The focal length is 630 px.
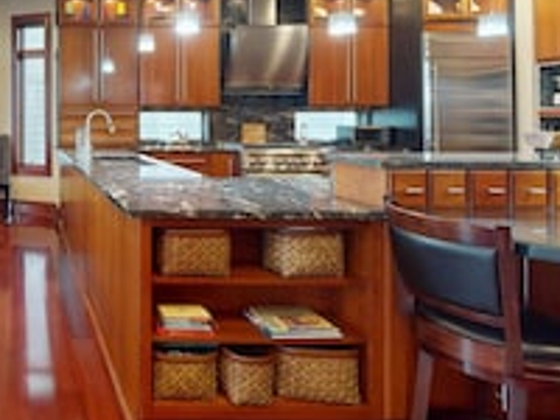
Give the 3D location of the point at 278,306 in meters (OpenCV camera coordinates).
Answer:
(-0.06, 0.37, 2.82)

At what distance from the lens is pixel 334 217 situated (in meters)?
2.53

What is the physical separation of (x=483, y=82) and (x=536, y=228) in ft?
15.8

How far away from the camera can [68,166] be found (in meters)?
4.63

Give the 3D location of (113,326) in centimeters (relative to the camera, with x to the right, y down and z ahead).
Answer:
(-77, 53, 291)

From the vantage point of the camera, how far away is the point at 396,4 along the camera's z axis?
23.3 ft

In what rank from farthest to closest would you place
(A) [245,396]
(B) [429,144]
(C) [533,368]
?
(B) [429,144]
(A) [245,396]
(C) [533,368]

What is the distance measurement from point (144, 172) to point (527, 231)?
6.52 ft

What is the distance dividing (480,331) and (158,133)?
516cm

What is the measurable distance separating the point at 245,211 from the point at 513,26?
5.59 m

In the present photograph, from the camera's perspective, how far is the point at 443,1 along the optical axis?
6.94m

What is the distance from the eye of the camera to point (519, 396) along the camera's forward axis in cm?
211

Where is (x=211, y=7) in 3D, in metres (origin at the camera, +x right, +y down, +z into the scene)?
(-0.72, -2.10, 6.48)

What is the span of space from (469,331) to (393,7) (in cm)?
557

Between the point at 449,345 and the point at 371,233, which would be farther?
the point at 371,233

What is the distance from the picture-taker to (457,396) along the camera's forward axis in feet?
9.36

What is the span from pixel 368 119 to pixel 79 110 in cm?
313

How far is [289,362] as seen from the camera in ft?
8.58

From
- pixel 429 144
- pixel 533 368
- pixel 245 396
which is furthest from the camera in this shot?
pixel 429 144

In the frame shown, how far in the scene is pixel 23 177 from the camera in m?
6.89

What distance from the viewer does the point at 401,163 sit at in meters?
3.03

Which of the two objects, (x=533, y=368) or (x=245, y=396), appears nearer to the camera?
(x=533, y=368)
